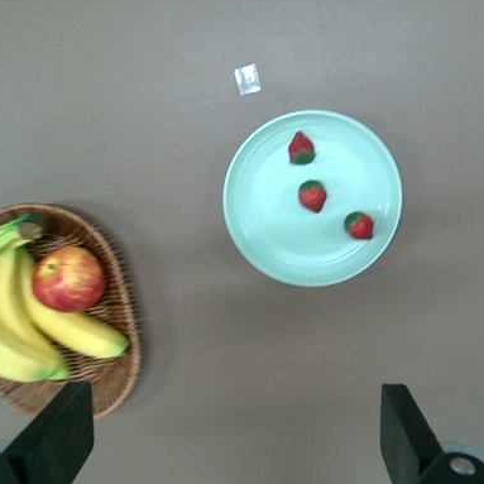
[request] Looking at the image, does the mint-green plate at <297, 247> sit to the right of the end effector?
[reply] Yes
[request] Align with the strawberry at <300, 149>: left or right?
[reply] Right
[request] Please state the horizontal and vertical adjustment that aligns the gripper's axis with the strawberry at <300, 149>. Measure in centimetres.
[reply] Right: 4.3 centimeters, up: 9.4 centimeters
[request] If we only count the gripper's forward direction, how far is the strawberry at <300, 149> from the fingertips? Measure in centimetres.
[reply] ~38.7 centimeters
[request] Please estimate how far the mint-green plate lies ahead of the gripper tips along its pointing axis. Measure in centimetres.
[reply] ~41.2 centimeters
